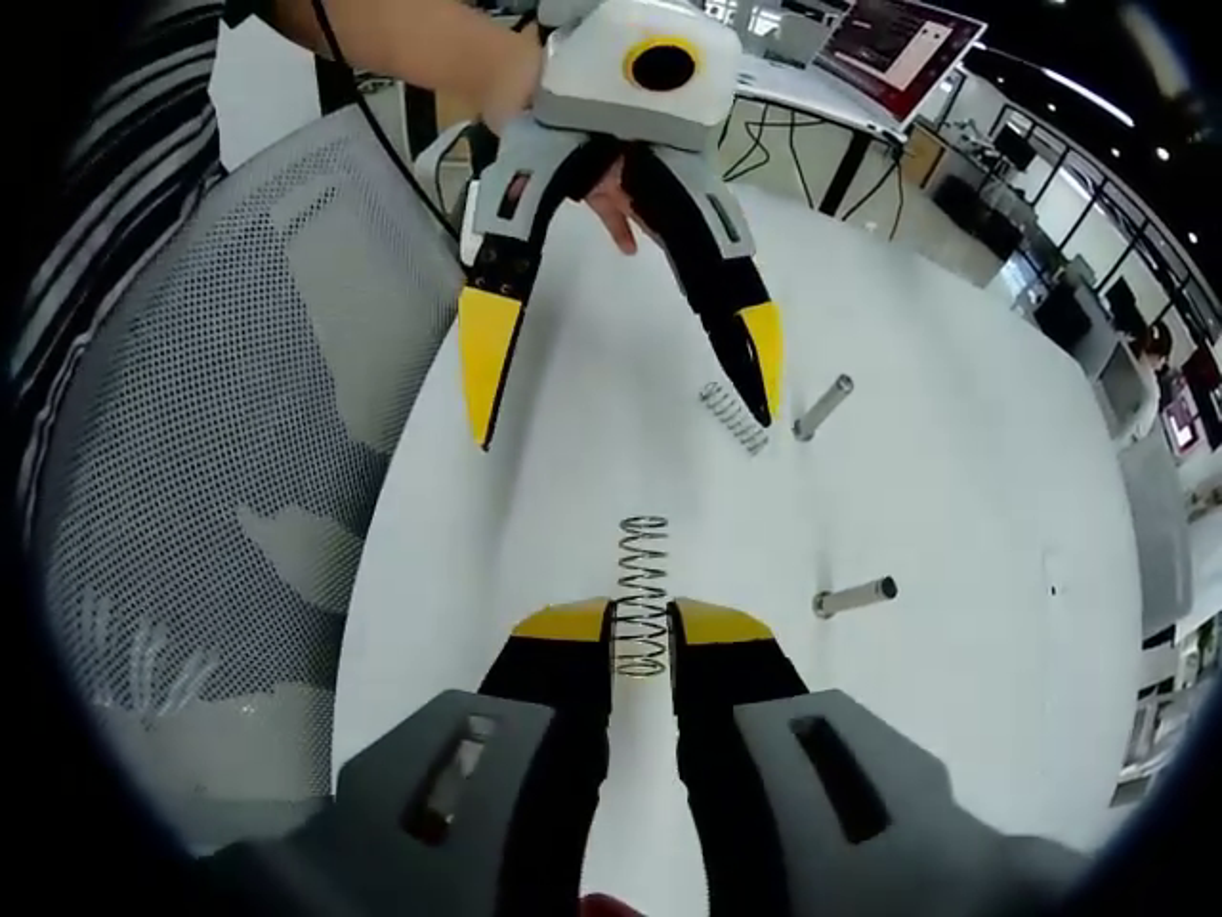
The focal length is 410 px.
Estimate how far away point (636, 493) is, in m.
0.221
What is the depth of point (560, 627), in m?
0.094
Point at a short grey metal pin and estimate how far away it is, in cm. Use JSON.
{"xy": [804, 428], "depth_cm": 25.0}
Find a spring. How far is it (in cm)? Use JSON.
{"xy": [722, 402], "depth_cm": 26.4}
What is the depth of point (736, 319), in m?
0.147
